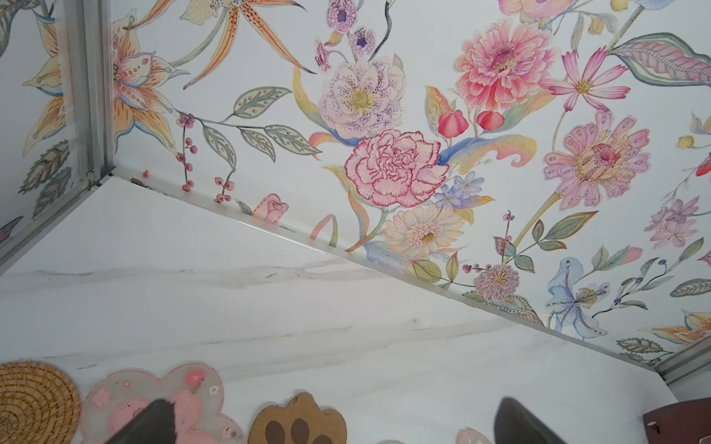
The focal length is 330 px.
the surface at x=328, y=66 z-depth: 18 inches
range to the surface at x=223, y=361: 14 inches
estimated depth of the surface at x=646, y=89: 19 inches
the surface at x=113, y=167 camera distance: 20 inches
